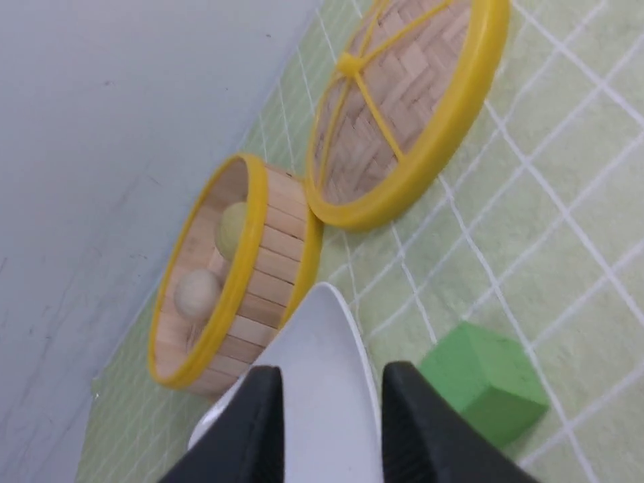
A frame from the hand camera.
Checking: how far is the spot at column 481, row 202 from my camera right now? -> around 34 cm
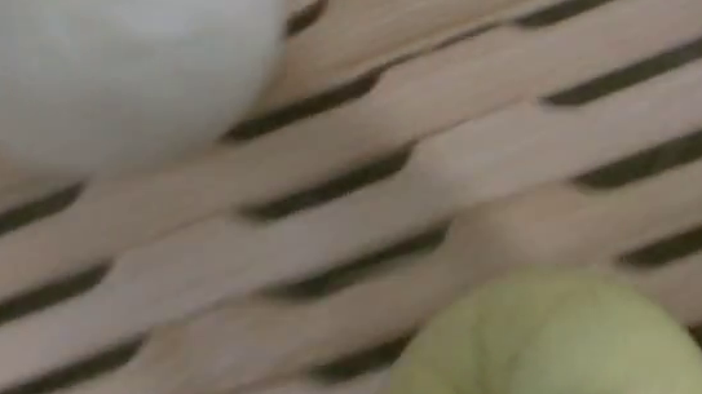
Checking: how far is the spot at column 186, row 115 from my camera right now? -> around 19 cm
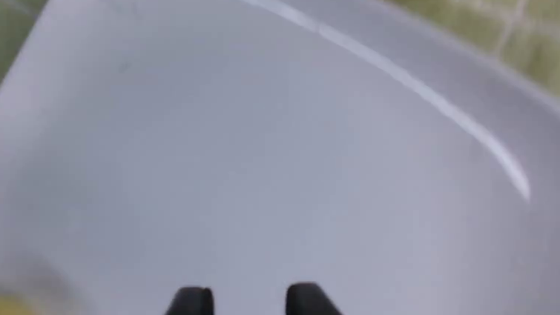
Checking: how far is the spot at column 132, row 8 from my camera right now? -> around 29 cm
